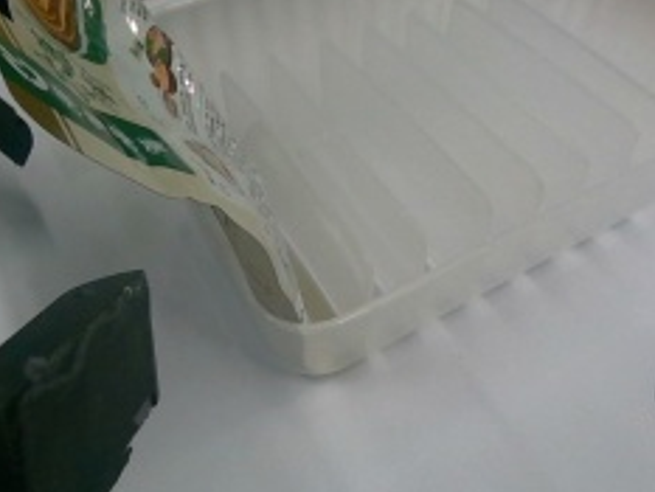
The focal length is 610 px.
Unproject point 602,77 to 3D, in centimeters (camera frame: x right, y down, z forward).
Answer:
(12.4, -7.6, 27.0)

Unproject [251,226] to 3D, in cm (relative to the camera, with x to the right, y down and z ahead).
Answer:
(-1.9, -0.5, 15.9)

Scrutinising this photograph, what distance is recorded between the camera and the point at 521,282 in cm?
26.9

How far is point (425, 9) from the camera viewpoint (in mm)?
310

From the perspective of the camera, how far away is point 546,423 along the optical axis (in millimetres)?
227

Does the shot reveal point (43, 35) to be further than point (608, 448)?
No

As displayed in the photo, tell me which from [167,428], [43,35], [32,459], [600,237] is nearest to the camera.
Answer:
[32,459]

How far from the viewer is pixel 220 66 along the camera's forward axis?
27.7 cm

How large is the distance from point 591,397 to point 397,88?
6.86 inches

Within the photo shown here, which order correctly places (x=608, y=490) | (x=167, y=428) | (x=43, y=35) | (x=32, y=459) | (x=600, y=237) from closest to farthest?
(x=32, y=459) → (x=43, y=35) → (x=608, y=490) → (x=167, y=428) → (x=600, y=237)

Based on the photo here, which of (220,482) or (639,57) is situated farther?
(639,57)

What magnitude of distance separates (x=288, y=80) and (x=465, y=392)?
16.6 centimetres

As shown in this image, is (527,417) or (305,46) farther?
(305,46)

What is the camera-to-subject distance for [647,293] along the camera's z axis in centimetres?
26.2

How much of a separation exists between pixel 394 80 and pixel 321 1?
5.4 centimetres

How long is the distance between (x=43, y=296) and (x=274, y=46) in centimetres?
15.3

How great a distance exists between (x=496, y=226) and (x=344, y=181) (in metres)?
0.10

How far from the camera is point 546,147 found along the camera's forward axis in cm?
25.4

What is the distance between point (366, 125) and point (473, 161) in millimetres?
80

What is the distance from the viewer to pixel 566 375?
0.24 m

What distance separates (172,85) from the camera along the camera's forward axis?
0.21m

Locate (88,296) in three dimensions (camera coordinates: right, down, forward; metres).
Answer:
(-0.032, 0.007, 0.084)

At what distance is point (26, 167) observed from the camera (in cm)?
33.0
